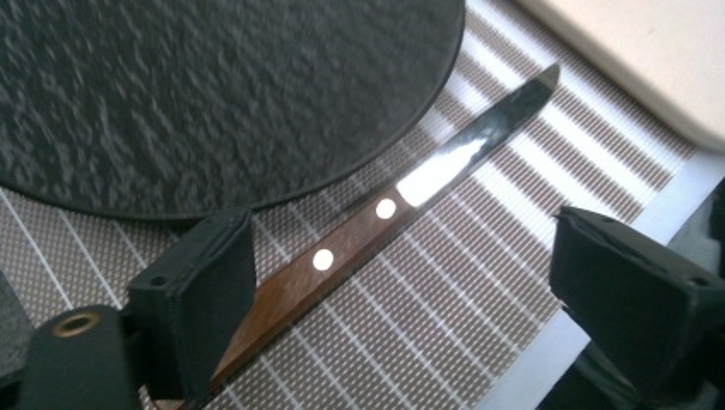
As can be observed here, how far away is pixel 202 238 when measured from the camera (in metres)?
0.076

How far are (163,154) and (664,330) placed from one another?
14.2 centimetres

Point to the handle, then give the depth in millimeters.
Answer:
(300, 282), 126 millimeters

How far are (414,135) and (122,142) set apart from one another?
0.109 meters

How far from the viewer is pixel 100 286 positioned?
0.124 meters

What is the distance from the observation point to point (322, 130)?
135 mm

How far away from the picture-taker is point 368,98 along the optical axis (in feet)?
0.465

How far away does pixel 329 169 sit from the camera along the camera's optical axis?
12.3 centimetres

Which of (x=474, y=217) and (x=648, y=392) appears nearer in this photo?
(x=648, y=392)

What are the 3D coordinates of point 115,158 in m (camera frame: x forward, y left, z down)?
(0.124, 0.083, -0.016)

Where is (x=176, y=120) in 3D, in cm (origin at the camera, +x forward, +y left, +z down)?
(13.5, 6.8, -3.1)

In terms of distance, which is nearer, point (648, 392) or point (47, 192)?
point (648, 392)

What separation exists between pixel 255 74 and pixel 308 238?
0.070 metres

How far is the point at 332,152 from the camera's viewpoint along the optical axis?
0.128 meters

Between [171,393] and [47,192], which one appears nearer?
[171,393]

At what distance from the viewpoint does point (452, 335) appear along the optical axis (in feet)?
0.413

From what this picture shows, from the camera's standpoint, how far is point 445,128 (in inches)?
6.23

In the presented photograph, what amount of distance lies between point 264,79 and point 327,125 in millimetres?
36
